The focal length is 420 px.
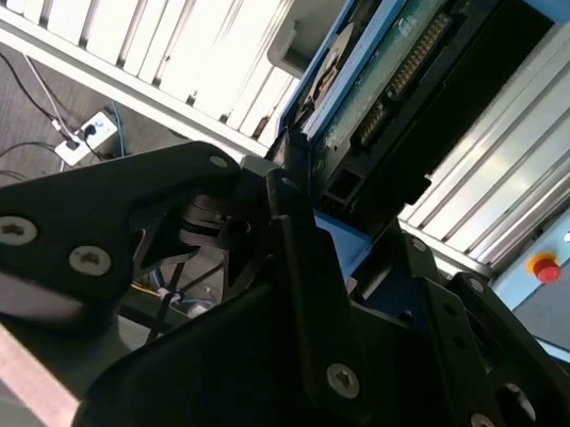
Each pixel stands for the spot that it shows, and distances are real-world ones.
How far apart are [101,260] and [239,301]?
2.5 cm

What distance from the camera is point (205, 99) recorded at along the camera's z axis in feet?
1.515

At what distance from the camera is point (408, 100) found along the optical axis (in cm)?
11.0

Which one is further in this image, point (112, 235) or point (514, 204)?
point (514, 204)

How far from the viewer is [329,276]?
0.086m

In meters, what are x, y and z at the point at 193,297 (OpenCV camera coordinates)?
(-0.380, 0.350, 1.791)

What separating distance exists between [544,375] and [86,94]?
4.853 ft

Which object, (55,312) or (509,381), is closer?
(55,312)

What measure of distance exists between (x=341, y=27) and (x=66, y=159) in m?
1.451

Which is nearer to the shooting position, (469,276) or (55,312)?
(55,312)

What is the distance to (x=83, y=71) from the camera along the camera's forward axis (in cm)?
44.8

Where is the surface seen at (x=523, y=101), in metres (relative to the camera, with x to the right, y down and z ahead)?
(0.258, -0.121, 0.441)

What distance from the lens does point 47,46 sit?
44.1cm

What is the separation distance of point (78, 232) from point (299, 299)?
4.0 centimetres

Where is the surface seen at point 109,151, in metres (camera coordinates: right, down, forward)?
(-0.584, -0.206, 1.422)

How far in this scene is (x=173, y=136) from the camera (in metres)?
1.402

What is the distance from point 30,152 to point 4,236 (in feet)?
5.370

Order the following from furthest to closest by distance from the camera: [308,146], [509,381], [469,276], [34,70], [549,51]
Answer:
[34,70] > [549,51] > [308,146] > [469,276] > [509,381]

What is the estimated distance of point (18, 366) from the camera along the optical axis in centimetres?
6.3

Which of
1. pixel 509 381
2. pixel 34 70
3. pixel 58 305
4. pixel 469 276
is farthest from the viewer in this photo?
pixel 34 70

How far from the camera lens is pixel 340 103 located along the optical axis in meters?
0.145

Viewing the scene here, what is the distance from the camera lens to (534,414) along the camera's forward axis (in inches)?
3.56

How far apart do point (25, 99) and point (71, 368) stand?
1572mm
